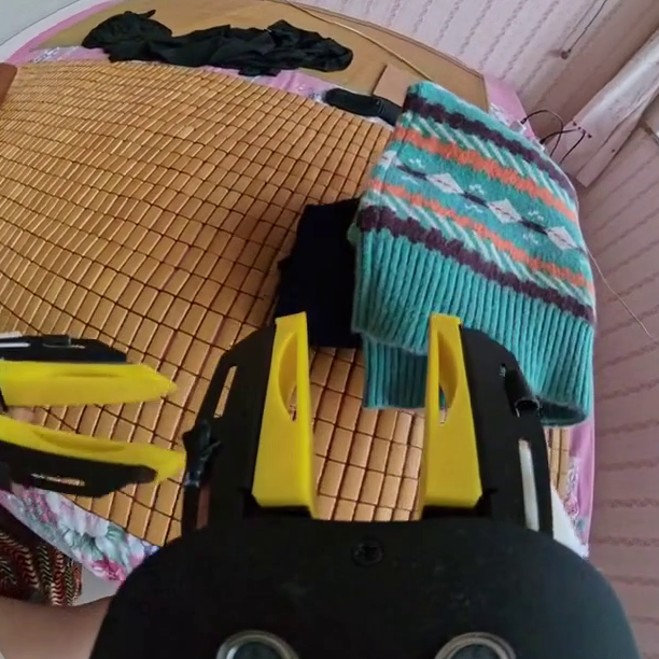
**Question:** Compute the depth of point <360, 582> in camera coordinates.
[A] 0.069 m
[B] 0.041 m
**Answer:** B

**Question:** Compute the depth of point <393, 564> in camera coordinates.
[A] 0.328 m
[B] 0.166 m
[C] 0.084 m
[D] 0.043 m
**Answer:** D

**Question:** Compute the depth of point <312, 560> in camera coordinates.
[A] 0.027 m
[B] 0.016 m
[C] 0.009 m
[D] 0.045 m
**Answer:** D

**Question:** Compute the depth of point <324, 575> in camera coordinates.
[A] 0.043 m
[B] 0.096 m
[C] 0.028 m
[D] 0.064 m
**Answer:** A

**Question:** Compute the depth of point <321, 527> in camera coordinates.
[A] 0.110 m
[B] 0.023 m
[C] 0.011 m
[D] 0.050 m
**Answer:** D

**Question:** Compute the depth of point <319, 582> in camera coordinates.
[A] 0.020 m
[B] 0.186 m
[C] 0.088 m
[D] 0.042 m
**Answer:** D

**Question:** Between point <319, 582> and point <312, 560>, what's the distance in metres?
**Answer:** 0.004 m.

**Question:** how far away is point <521, 549> from the camera in this shot
[A] 0.078 m
[B] 0.294 m
[C] 0.040 m
[D] 0.151 m
**Answer:** C

